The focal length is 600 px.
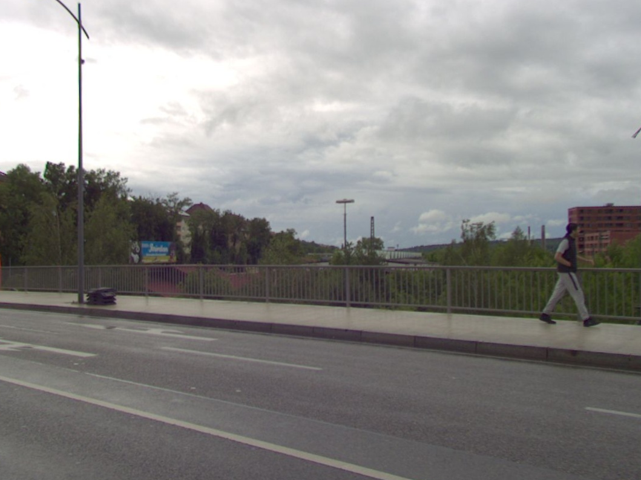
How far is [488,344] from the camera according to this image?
9.70 m

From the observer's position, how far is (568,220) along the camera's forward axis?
11.6 metres

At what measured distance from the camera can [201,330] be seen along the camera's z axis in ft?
37.9

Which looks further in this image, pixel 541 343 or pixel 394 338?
pixel 394 338

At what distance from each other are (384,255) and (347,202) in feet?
94.0

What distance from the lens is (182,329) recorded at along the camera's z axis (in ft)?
38.8

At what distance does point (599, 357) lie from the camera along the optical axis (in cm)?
890

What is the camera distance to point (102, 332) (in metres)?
10.9

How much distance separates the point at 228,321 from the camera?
12.6 meters

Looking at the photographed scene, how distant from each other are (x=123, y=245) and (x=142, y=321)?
2328cm

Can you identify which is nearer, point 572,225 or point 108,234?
point 572,225

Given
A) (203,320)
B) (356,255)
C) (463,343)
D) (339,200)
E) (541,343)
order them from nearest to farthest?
1. (541,343)
2. (463,343)
3. (203,320)
4. (339,200)
5. (356,255)

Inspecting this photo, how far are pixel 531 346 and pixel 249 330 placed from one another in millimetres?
5298

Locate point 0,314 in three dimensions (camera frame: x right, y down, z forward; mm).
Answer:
(-8708, 1988, 15466)

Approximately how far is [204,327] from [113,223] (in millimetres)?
26326

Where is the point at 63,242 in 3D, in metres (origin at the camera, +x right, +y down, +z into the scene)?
(-15.21, 0.15, 34.06)

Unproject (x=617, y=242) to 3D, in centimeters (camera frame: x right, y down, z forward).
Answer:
(2178, 19, 4856)

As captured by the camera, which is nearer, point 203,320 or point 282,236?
point 203,320

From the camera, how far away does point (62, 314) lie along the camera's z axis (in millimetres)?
16042

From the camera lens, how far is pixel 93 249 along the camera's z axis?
1337 inches

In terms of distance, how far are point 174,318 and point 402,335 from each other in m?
5.58

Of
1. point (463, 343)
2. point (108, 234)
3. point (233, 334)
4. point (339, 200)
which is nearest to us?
point (463, 343)

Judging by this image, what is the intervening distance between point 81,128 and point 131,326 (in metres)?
7.26
